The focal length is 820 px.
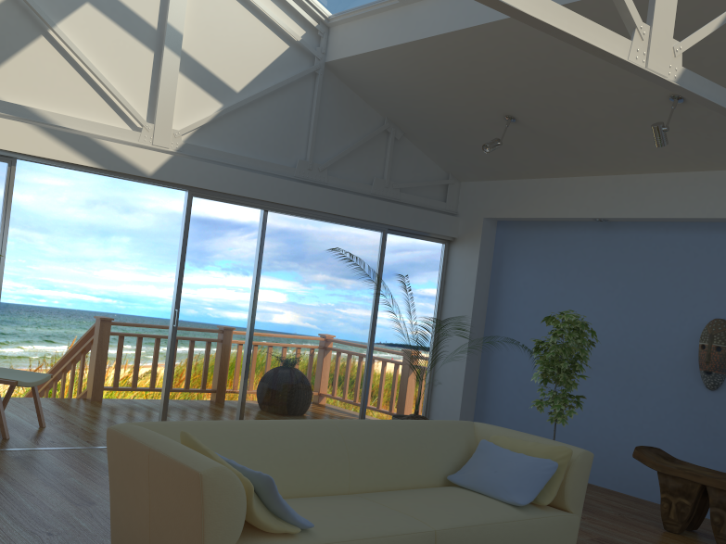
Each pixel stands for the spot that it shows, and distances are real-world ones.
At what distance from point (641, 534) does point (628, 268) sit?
2304 millimetres

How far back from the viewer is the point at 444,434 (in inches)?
186

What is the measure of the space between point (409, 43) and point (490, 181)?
2024 mm

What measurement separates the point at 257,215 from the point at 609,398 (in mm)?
3266

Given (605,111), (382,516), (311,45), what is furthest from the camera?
(311,45)

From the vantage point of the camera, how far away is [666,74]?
3069 mm

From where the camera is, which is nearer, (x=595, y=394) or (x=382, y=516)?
(x=382, y=516)

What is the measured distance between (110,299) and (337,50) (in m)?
6.98

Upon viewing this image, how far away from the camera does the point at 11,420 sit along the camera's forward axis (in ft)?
21.2

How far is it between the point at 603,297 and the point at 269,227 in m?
2.86

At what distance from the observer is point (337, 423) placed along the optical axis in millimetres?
4295

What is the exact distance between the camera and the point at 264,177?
6601 millimetres

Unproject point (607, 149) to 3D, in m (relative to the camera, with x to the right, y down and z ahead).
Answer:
(1.90, -0.95, 6.52)

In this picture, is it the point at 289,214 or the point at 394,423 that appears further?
the point at 289,214

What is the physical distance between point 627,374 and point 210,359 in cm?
336

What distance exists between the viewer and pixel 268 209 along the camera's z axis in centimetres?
671

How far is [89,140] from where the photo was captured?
18.5 ft

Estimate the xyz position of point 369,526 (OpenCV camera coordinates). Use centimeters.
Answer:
(3, 109, 349)

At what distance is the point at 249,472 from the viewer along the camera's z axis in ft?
10.6

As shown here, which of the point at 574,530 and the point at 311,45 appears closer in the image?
the point at 574,530

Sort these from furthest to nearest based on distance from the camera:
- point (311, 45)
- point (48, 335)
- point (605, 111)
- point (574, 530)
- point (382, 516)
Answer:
point (48, 335) → point (311, 45) → point (605, 111) → point (574, 530) → point (382, 516)

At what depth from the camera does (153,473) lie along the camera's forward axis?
3191 mm

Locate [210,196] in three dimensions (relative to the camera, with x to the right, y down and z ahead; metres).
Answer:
(-1.18, -0.58, 6.35)
